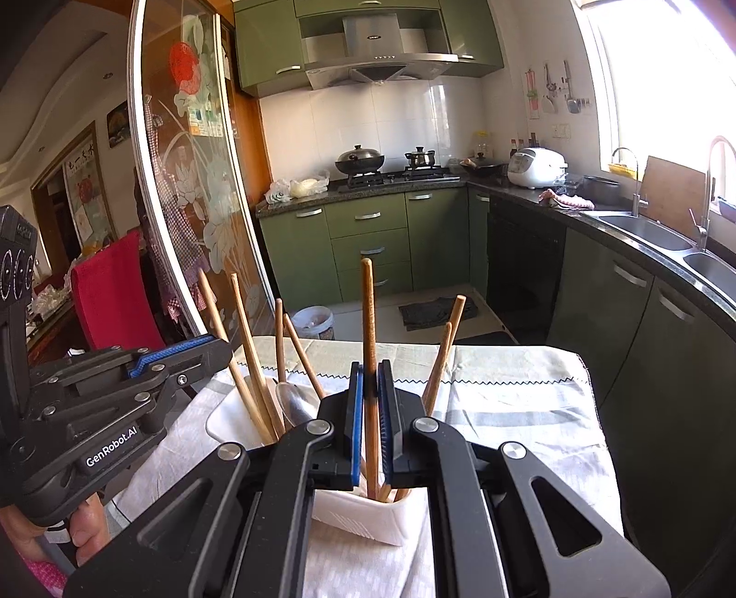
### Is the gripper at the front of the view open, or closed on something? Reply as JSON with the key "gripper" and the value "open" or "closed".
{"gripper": "closed"}

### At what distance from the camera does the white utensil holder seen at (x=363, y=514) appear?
5.0 in or so.

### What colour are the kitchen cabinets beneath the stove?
Dark green

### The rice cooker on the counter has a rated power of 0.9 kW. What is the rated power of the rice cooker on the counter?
The rice cooker's rated power is 0.9 kW.

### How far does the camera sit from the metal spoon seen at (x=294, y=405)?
Its depth is about 6.8 in.

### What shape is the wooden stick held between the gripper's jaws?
Long, thin and straight

